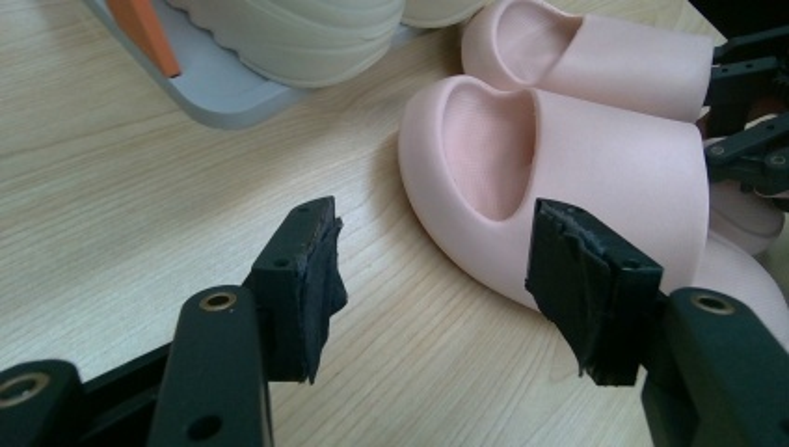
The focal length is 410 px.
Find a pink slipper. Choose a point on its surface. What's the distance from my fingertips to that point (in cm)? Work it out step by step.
Where the fingertips would meet: pixel (430, 230), depth ≈ 11.2 cm
Pink slipper: pixel (615, 62), depth ≈ 22.2 cm
Forward = object depth - fingertip depth = 22.2 - 11.2 = 11.0 cm
Right of the fingertips ≈ 11.2 cm
Down from the fingertips ≈ -9.1 cm
Total distance = √(forward² + right² + down²) = √(11.0² + 11.2² + (-9.1)²) = 18.1 cm
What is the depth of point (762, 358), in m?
0.06
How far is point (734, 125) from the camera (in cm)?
23.5
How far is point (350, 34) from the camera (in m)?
0.18
